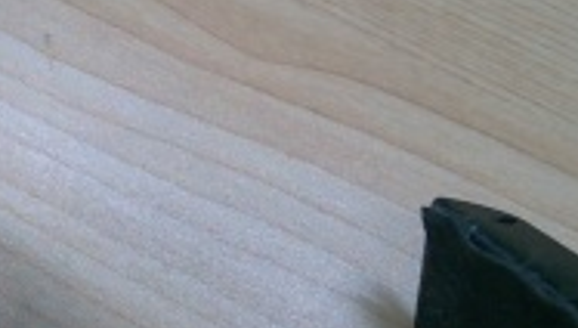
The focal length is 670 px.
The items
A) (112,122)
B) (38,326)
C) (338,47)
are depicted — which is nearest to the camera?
(38,326)

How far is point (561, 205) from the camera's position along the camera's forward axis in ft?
0.437

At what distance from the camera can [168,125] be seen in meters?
0.126

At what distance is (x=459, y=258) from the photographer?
0.089m

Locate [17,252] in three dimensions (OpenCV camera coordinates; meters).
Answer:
(-0.046, 0.015, 0.107)

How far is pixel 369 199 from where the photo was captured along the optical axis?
0.126 m

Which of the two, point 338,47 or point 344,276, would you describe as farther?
point 338,47

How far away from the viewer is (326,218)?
122 millimetres

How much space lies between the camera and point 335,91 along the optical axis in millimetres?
138

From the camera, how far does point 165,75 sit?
13.2cm

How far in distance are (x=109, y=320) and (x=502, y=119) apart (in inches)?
3.36

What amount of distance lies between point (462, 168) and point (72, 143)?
0.072 metres

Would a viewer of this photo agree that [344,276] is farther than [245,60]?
No

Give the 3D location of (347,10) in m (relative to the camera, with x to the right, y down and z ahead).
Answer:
(0.012, -0.033, 0.151)

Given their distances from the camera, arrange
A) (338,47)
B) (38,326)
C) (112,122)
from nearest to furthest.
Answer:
(38,326), (112,122), (338,47)

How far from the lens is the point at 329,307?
0.113 meters

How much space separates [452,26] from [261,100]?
47 mm

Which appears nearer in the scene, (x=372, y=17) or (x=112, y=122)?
(x=112, y=122)

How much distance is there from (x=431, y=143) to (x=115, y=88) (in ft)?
0.200

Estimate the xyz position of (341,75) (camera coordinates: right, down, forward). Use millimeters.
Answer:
(10, -17, 140)

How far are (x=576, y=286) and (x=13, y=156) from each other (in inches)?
3.55

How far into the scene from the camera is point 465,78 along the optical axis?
146 millimetres
